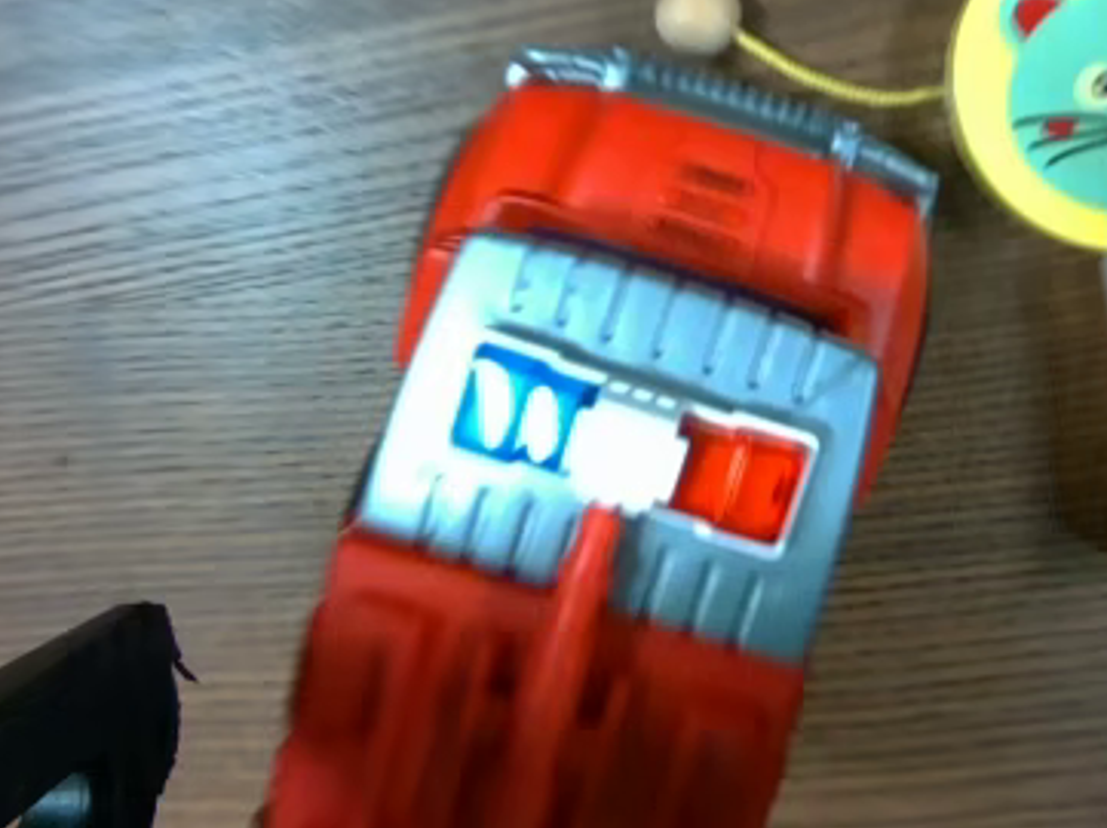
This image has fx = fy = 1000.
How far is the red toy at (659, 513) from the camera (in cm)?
8.6
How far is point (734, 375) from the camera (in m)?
0.084
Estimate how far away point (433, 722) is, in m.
0.086
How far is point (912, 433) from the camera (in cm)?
15.2
